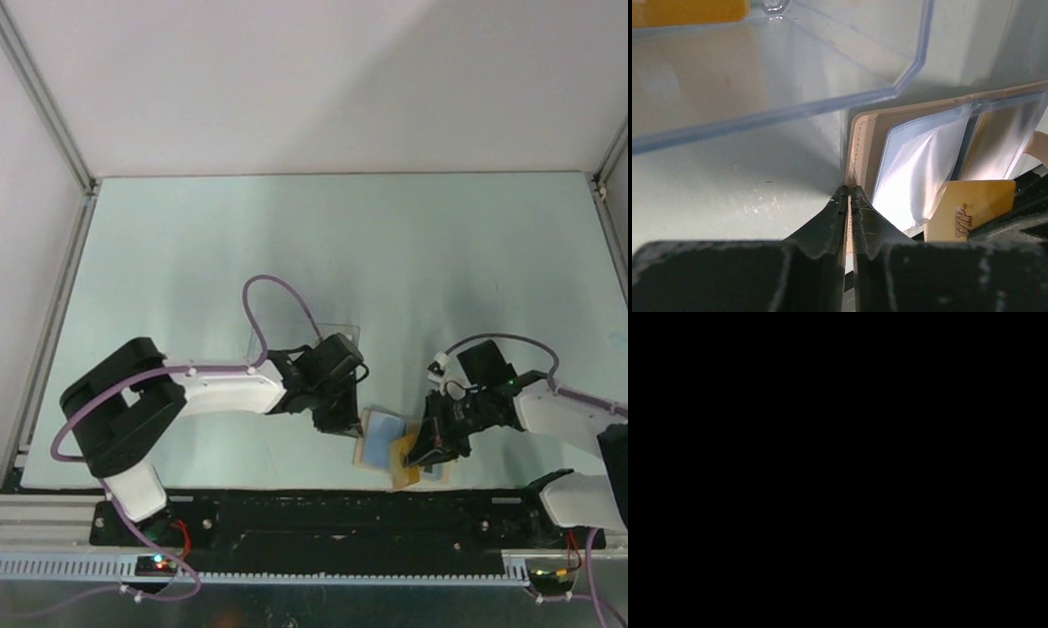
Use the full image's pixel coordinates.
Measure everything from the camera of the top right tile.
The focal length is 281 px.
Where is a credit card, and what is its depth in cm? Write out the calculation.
Location: (972, 202)
Edges: (935, 211), (1009, 211)
Span in pixels = 1009 − 935 = 74 px
Actual span ≈ 4.6 cm
Depth = focal length × actual span / span in pixels = 281 × 4.6 / 74 = 17.5 cm
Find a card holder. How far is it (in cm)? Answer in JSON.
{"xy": [862, 139], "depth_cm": 13.4}
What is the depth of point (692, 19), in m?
0.073
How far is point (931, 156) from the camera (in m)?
0.165
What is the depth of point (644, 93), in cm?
8.3
